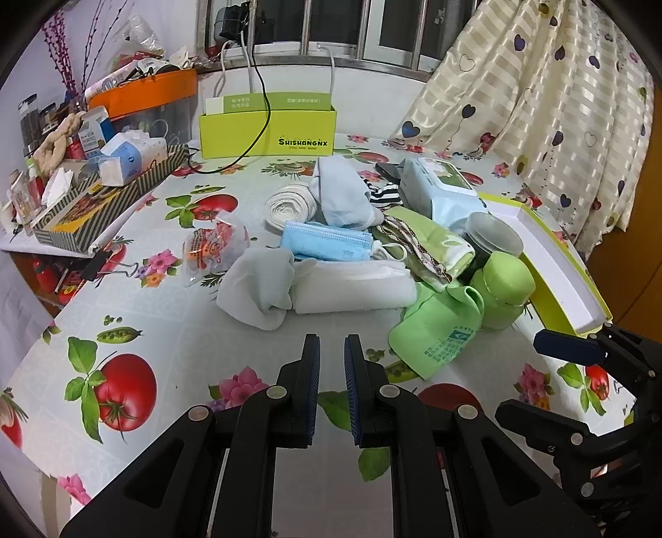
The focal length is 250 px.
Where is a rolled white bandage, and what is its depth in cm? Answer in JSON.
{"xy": [289, 209], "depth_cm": 24.3}
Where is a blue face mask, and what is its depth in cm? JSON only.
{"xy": [327, 244], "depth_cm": 23.2}
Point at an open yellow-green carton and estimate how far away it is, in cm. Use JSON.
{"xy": [269, 132], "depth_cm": 42.0}
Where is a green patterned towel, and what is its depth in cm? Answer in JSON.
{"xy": [430, 244], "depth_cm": 23.0}
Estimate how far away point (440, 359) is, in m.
0.172
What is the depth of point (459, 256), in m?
0.210
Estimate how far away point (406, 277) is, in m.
0.209
